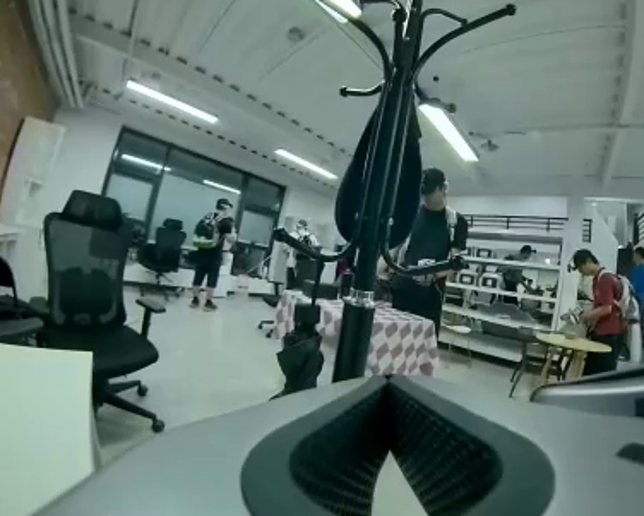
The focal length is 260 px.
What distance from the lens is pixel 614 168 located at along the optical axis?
1843 millimetres

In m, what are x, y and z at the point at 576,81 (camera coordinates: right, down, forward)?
(2.060, -1.536, 1.245)

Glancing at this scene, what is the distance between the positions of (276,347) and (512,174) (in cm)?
410.7

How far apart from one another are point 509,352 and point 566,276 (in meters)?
1.351

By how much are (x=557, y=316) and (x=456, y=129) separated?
2.766 m

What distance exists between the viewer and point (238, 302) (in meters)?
4.607

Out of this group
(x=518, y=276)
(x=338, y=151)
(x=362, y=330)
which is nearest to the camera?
(x=362, y=330)

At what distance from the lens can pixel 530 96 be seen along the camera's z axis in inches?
66.35

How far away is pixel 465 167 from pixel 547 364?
3.037 m

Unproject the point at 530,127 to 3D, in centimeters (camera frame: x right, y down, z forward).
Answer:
(223.4, -147.5, 207.6)

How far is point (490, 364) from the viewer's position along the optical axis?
2.887m

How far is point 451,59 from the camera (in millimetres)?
1681

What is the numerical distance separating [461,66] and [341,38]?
1089 millimetres

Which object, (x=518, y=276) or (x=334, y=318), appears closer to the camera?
(x=334, y=318)

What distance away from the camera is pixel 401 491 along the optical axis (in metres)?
0.962

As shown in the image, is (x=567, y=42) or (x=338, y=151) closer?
(x=567, y=42)

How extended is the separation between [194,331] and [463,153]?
3.617 m

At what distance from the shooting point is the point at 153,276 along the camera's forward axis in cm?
398.1

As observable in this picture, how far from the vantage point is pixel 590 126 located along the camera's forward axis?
5.072 ft

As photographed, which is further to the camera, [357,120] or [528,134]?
[357,120]

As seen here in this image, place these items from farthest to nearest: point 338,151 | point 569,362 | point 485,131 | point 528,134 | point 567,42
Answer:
point 338,151, point 485,131, point 528,134, point 569,362, point 567,42

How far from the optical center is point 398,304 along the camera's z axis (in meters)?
1.636

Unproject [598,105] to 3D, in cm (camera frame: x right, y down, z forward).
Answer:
(247.8, -145.8, 131.4)
